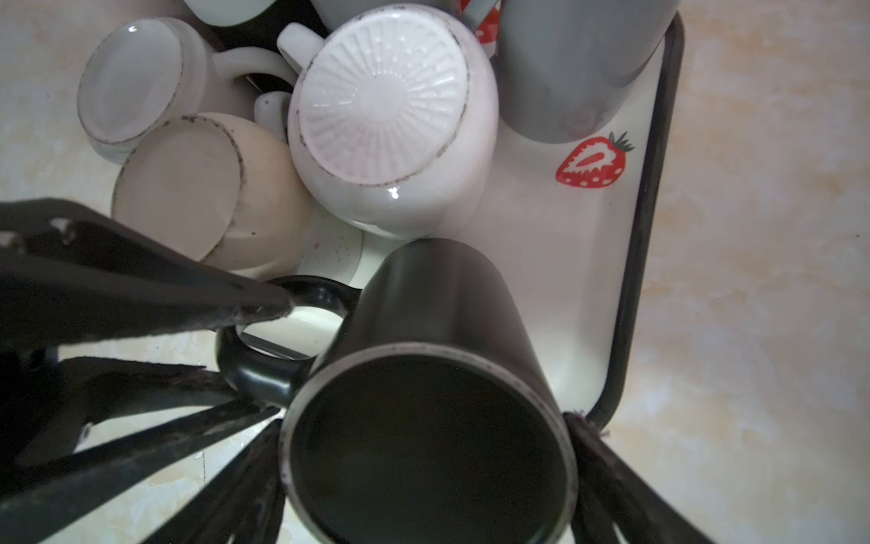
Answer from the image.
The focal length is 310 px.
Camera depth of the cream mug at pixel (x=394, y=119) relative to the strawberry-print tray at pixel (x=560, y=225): closer.
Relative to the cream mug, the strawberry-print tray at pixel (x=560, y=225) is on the right in the image.
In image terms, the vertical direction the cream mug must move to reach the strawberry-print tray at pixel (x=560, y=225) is down.
